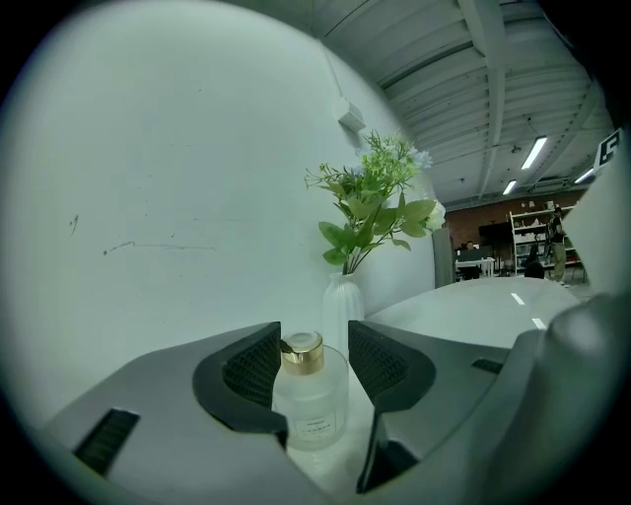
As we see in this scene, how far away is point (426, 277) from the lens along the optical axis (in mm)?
813

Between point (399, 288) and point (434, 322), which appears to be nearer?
point (434, 322)

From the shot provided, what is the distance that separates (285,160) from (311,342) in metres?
0.285

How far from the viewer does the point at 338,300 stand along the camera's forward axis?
0.202 metres

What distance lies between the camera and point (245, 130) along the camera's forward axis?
0.202 metres

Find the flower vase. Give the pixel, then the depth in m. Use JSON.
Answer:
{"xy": [342, 306], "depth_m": 0.200}

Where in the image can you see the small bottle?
(311, 402)

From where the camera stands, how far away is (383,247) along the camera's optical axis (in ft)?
1.449

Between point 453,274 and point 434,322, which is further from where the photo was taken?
point 453,274

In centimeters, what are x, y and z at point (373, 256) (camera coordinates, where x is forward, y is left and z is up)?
(39.7, -15.6, -1.6)

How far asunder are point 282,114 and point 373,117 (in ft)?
2.048

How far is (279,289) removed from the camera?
22.2 centimetres

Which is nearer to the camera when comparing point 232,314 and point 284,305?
point 232,314

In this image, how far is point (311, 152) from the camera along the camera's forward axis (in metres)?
0.290

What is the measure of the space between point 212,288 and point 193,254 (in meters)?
0.049

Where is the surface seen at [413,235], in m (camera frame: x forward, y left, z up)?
(0.190, -0.138, 0.023)

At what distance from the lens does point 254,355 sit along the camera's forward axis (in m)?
0.063

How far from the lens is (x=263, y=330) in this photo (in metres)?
0.081

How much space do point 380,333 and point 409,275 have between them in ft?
2.110
